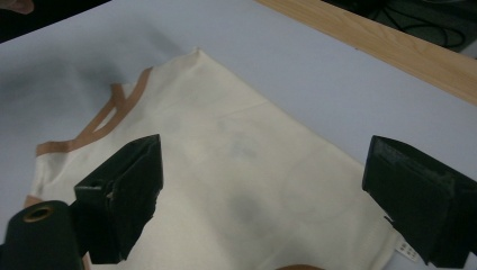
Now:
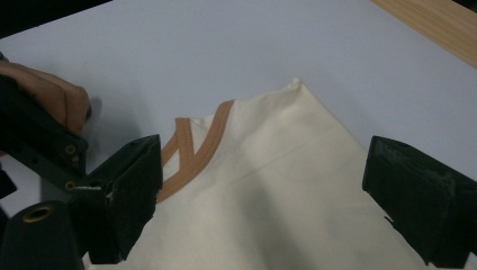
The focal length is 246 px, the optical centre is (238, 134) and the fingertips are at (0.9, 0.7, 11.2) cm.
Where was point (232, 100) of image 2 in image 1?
[151, 67]
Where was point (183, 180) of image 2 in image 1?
[110, 128]
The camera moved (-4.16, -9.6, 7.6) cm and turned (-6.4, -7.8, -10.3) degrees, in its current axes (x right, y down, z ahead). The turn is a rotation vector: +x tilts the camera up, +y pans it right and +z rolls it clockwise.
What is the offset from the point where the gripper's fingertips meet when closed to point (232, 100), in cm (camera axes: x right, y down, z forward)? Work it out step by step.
Match in image 1: (151, 67)
Lens distortion: small
Without the rotation = (151, 67) rotated by (6.4, 7.8, 10.3) degrees = (200, 28)
Disparity in y = 28 - 100 = -72 px
Pixels from centre = 28 - 134 = -106 px
Depth = (focal length × move down - pixels from centre × move ahead) / disparity = (246 × (-9.6) - (-106) × 7.6) / (-72) = (-2361.6 - (-805.6)) / (-72) = -1556 / (-72) = 21.6 cm
Right of the camera = (x - centre x) × depth / focal length = (232 - 238) × 21.6 / 246 = -0.5 cm
Down from the camera = (y - centre y) × depth / focal length = (100 - 134) × 21.6 / 246 = -3.0 cm
Offset = (right, down, depth) - fingertips = (-0.5, -3.0, 21.6) - (0.9, 0.7, 11.2) = (-1.4, -3.7, 10.4) cm
Between the fingers? no
